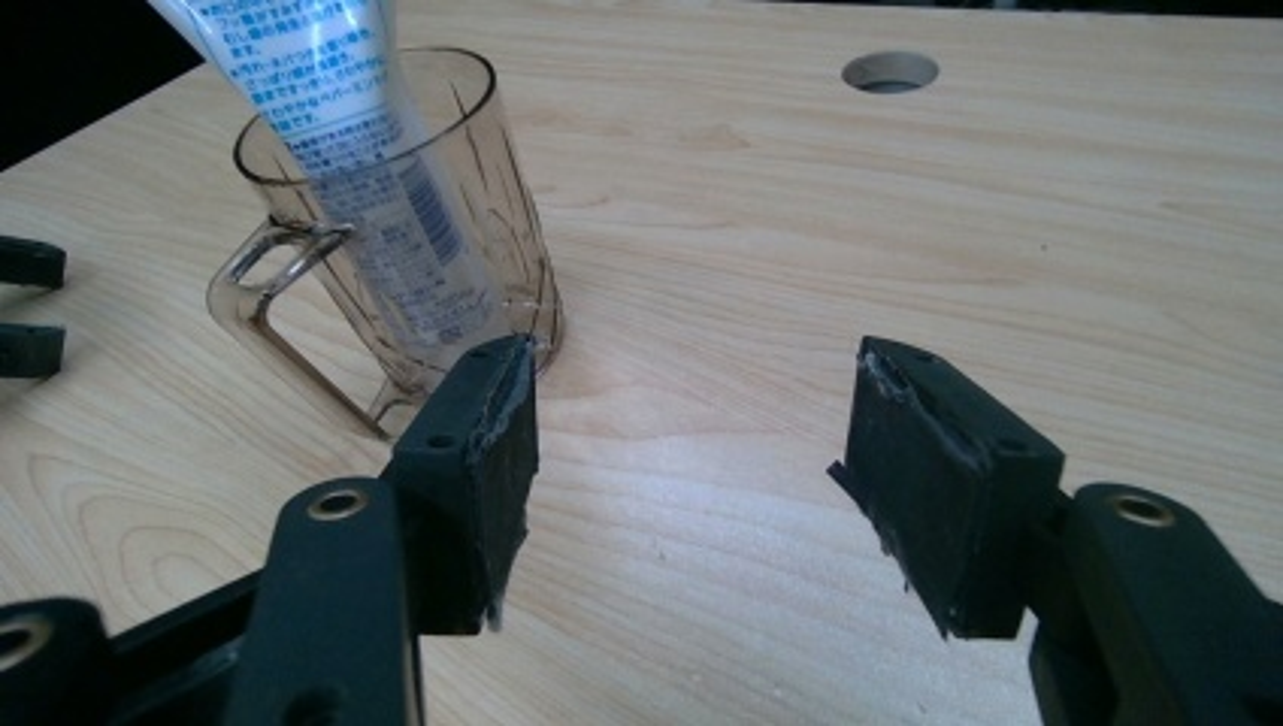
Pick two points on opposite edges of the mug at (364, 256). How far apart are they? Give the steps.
True size: about 9.3 cm
Opposite edges: (218, 321), (526, 186)
Size in pixels = sqrt((526 - 218)^2 + (321 - 186)^2) = 336 px
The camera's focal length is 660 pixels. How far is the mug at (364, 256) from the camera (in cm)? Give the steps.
Distance = focal length * true size / size in pixels = 660 * 9.3 / 336 = 18.3 cm
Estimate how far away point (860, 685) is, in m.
0.159
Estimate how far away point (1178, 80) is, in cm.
30.5
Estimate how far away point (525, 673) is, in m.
0.175
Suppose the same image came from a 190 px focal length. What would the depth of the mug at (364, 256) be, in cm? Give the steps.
Distance = focal length * true size / size in pixels = 190 * 9.3 / 336 = 5.3 cm
